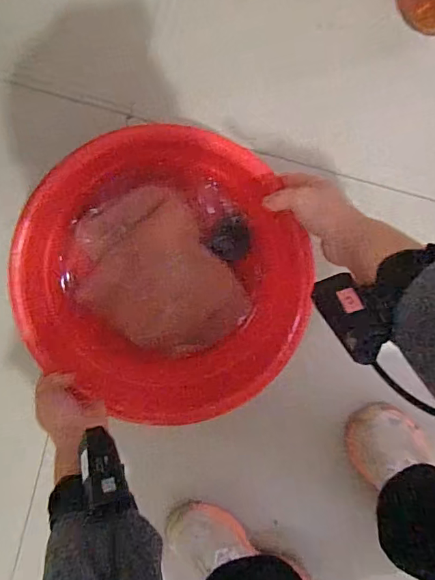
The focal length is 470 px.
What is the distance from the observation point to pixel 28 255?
0.528m

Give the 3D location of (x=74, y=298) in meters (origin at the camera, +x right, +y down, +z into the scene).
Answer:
(-0.193, 0.011, 0.608)

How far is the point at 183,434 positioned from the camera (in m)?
0.768

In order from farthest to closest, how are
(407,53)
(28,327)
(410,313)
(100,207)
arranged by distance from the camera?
(407,53) > (100,207) > (28,327) > (410,313)

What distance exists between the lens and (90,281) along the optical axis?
0.622m

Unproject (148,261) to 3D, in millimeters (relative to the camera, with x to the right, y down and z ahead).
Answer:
(-99, -40, 643)

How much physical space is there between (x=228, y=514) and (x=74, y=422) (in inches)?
14.30

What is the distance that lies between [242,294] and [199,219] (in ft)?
0.385

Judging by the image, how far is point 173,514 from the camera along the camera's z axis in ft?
2.361

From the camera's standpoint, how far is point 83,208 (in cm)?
59.9

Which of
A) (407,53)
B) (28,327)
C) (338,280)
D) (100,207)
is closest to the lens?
(338,280)

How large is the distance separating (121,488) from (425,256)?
0.960 ft

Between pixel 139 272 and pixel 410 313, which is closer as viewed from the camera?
pixel 410 313

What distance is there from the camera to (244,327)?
0.649 meters

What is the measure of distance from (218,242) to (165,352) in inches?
6.51

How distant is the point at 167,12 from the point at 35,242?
34.7cm

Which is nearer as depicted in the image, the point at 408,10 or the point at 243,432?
the point at 408,10

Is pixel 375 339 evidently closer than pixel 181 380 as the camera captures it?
Yes

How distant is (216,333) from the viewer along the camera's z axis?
2.149 ft

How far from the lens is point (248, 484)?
74.7cm

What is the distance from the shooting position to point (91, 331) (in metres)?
0.613

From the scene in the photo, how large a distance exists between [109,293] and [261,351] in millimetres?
218

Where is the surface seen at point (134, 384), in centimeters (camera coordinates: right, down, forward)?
(-11.0, 11.9, 59.6)
